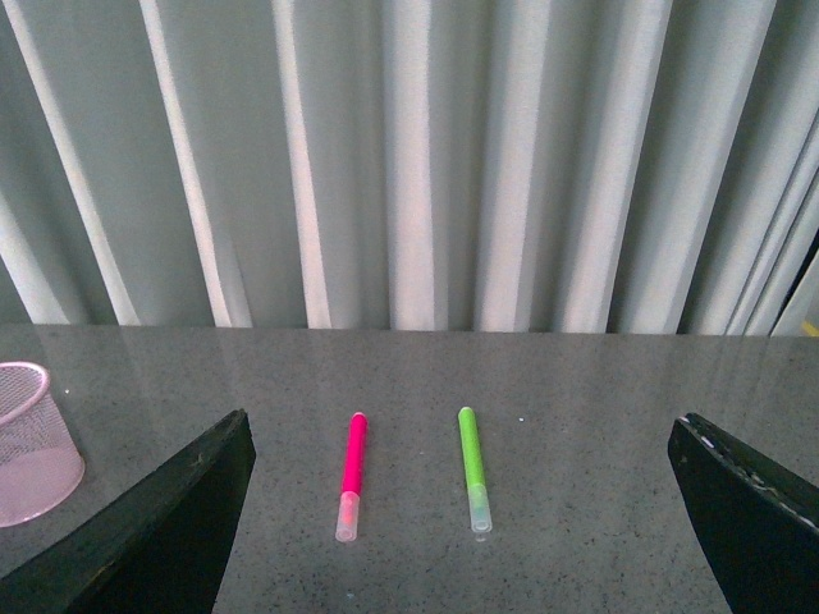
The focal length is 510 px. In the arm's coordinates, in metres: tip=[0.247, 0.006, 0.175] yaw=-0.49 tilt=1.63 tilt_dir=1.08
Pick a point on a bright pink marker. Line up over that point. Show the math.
Bright pink marker: at (353, 467)
Going straight down, the gripper lands: below the image
Offset right in the image: about -0.065 m
Offset up in the image: about 0.254 m
Image right, in the arm's axes = (cos(yaw), sin(yaw)) = (cos(-0.49), sin(-0.49)) = (0.882, -0.471)
Image up, in the arm's axes = (-sin(yaw), cos(yaw)) = (0.471, 0.882)
Move = offset right * image right + offset up * image up = -0.065 * (0.882, -0.471) + 0.254 * (0.471, 0.882) = (0.062, 0.255) m
New position = tip + move = (0.247, 0.006) + (0.062, 0.255) = (0.309, 0.261) m
Distance to move = sqrt(0.062^2 + 0.255^2) = 0.262 m
Lined up before moving (within 0.02 m)? 0.262 >= 0.02, so no
